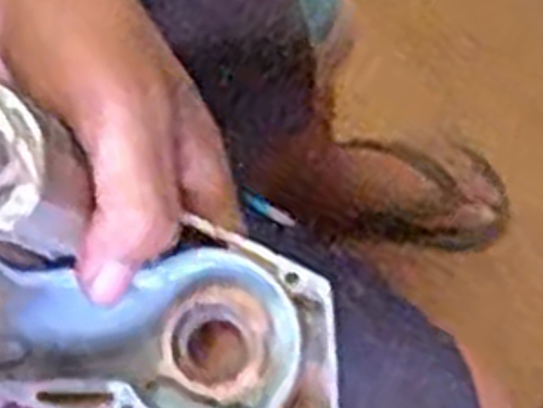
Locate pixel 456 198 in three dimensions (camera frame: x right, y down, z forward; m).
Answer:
(0.185, -0.005, 1.256)

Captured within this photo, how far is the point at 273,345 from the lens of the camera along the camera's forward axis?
0.399 metres

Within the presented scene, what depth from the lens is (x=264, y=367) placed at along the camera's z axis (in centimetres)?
39.8

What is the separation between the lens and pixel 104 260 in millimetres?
372

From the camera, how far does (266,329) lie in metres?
0.399

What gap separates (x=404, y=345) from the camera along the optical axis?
1.744ft

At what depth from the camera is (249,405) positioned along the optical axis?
0.401 meters

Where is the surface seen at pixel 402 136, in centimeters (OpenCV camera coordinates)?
(13.3, -6.8, 128.8)

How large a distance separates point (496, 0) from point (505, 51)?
0.195 ft

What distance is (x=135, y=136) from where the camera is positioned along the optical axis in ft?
1.212

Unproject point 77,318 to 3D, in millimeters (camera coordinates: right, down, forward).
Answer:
(-62, 37, 410)

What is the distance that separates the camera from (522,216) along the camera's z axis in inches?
53.06

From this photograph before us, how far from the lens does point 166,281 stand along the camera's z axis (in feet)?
1.333
